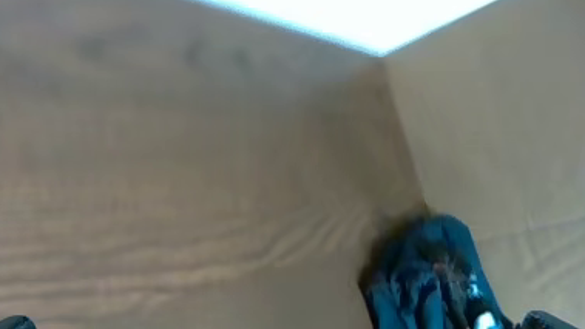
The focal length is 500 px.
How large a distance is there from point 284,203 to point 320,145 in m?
0.15

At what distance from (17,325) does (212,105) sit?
1.712ft

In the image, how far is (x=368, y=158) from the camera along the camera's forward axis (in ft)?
2.84

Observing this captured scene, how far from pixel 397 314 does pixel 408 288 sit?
0.132ft

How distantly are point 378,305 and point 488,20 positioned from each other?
1.856ft

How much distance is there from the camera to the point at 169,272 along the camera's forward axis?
18.63 inches

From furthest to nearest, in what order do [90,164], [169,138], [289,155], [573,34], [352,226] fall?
[573,34] > [352,226] > [289,155] > [169,138] > [90,164]

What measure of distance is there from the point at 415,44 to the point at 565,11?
0.875 ft

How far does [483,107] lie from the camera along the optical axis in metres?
0.94

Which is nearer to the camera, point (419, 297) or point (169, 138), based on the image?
point (169, 138)

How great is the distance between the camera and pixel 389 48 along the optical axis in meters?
1.03

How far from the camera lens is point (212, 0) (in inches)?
26.10

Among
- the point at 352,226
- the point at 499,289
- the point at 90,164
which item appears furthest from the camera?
the point at 499,289

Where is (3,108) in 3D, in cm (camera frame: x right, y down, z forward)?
(-23.5, -4.5, 39.8)

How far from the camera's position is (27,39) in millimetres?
434

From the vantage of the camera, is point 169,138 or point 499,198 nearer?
point 169,138

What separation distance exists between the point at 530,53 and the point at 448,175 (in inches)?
10.26

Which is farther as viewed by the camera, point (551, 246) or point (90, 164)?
point (551, 246)

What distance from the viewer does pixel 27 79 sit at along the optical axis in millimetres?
422

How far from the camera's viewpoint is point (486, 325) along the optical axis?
73.1cm

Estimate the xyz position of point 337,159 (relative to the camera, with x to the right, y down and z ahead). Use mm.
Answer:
(69, -7, 784)

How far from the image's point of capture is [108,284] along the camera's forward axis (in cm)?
42.1

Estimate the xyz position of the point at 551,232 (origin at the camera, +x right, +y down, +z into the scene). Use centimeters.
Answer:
(44.4, 11.6, 86.9)
